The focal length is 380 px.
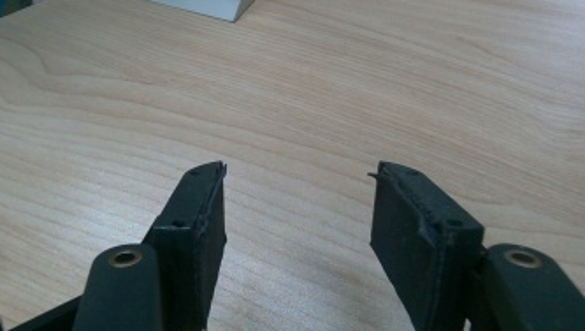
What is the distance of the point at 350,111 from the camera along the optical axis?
175mm

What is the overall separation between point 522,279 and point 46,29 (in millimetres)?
257

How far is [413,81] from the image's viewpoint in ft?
0.611

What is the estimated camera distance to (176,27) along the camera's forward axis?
214mm

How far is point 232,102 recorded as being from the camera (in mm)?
179

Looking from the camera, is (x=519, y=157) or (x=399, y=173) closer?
(x=399, y=173)

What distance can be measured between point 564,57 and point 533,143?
0.064 meters

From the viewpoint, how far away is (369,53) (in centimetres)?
19.8

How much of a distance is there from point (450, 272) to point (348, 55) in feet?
0.483

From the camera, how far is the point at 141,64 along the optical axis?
19.5 cm

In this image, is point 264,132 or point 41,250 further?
point 264,132

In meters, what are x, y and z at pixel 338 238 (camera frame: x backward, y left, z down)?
(-0.139, -0.016, 0.026)

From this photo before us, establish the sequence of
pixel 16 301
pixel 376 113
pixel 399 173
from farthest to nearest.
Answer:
pixel 376 113 > pixel 16 301 > pixel 399 173

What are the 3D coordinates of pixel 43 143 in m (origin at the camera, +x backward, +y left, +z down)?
(-0.165, 0.113, -0.010)

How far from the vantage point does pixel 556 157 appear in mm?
160

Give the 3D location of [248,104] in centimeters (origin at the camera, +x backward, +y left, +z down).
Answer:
(-17.8, 2.1, -2.8)

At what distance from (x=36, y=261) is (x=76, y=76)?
3.98 inches

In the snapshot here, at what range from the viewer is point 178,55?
0.200 metres

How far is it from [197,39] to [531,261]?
0.618 ft

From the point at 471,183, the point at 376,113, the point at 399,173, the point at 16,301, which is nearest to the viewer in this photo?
the point at 399,173

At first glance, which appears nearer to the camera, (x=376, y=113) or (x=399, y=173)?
(x=399, y=173)

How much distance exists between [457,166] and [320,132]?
0.187 ft

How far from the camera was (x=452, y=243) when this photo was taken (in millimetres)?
70
